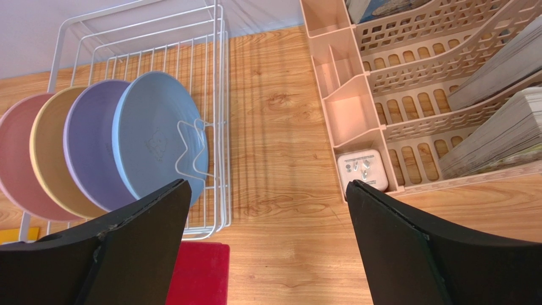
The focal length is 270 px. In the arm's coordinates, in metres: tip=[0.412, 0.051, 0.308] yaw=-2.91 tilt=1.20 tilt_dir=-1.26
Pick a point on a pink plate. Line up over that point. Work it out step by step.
Pink plate: pixel (21, 189)
Spot straight below the gripper: (308, 219)
Gap right in the picture ≈ -0.386 m
Gap up in the picture ≈ 0.039 m
Picture right, in the arm's axes = (cos(yaw), sin(yaw)) = (cos(-2.91), sin(-2.91)) = (-0.973, -0.230)
Picture up, in the arm's axes = (-sin(yaw), cos(yaw)) = (0.230, -0.973)
Move = gap right × picture right + gap up × picture up = -0.386 × (-0.973, -0.230) + 0.039 × (0.230, -0.973) = (0.385, 0.051) m
Target = tip + move = (0.412, 0.051) + (0.385, 0.051) = (0.797, 0.102) m
Length of the move = √(0.385² + 0.051²) = 0.388 m
Lined up to begin with (within 0.02 m)? 0.388 ≥ 0.02, so no
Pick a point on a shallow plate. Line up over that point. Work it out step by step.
Shallow plate: pixel (48, 159)
Spot straight below the gripper: (308, 219)
Gap right in the picture ≈ -0.317 m
Gap up in the picture ≈ 0.070 m
Picture right, in the arm's axes = (cos(yaw), sin(yaw)) = (cos(-2.91), sin(-2.91)) = (-0.973, -0.230)
Picture up, in the arm's axes = (-sin(yaw), cos(yaw)) = (0.230, -0.973)
Move = gap right × picture right + gap up × picture up = -0.317 × (-0.973, -0.230) + 0.070 × (0.230, -0.973) = (0.325, 0.005) m
Target = tip + move = (0.412, 0.051) + (0.325, 0.005) = (0.737, 0.056) m
Length of the move = √(0.325² + 0.005²) = 0.325 m
Lined up to begin with (within 0.02 m)? 0.325 ≥ 0.02, so no
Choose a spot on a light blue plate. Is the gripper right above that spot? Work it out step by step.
Light blue plate: pixel (157, 104)
Spot straight below the gripper: (308, 219)
Gap right in the picture ≈ -0.189 m
Gap up in the picture ≈ 0.149 m
Picture right, in the arm's axes = (cos(yaw), sin(yaw)) = (cos(-2.91), sin(-2.91)) = (-0.973, -0.230)
Picture up, in the arm's axes = (-sin(yaw), cos(yaw)) = (0.230, -0.973)
Move = gap right × picture right + gap up × picture up = -0.189 × (-0.973, -0.230) + 0.149 × (0.230, -0.973) = (0.218, -0.102) m
Target = tip + move = (0.412, 0.051) + (0.218, -0.102) = (0.630, -0.051) m
Length of the move = √(0.218² + (-0.102)²) = 0.241 m
Lined up (within 0.02 m)? 0.241 ≥ 0.02, so no
